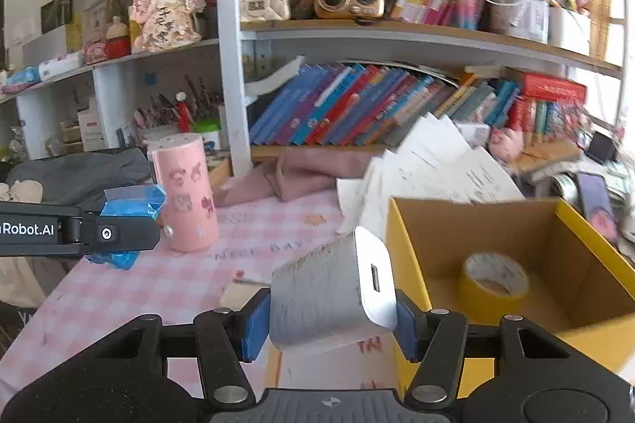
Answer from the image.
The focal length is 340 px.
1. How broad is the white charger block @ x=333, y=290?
0.047 metres
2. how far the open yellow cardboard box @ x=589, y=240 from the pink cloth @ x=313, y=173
0.499 metres
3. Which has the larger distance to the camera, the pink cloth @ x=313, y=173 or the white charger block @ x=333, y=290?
the pink cloth
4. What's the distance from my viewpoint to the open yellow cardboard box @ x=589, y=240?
0.304 metres
